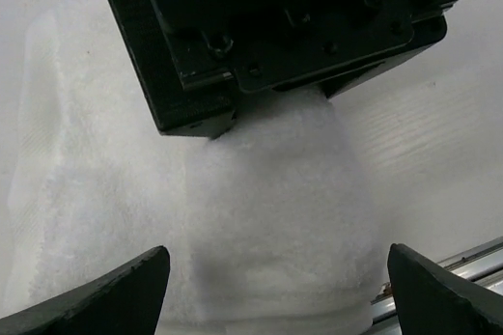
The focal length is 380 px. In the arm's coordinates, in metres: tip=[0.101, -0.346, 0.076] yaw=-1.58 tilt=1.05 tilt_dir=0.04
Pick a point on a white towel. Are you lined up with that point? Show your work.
White towel: pixel (261, 212)
Where the gripper would land if it went straight down: (285, 256)
Error right in the image ≈ -0.010 m
Error up in the image ≈ 0.019 m
Image right, in the arm's axes = (cos(yaw), sin(yaw)) = (cos(-1.58), sin(-1.58)) = (-0.009, -1.000)
Image up, in the arm's axes = (-sin(yaw), cos(yaw)) = (1.000, -0.009)
Move = error right × image right + error up × image up = -0.010 × (-0.009, -1.000) + 0.019 × (1.000, -0.009) = (0.019, 0.010) m
New position = tip + move = (0.101, -0.346) + (0.019, 0.010) = (0.120, -0.336) m
Length of the move = √(0.019² + 0.010²) = 0.021 m
Lined up (within 0.02 m)? 0.021 ≥ 0.02, so no
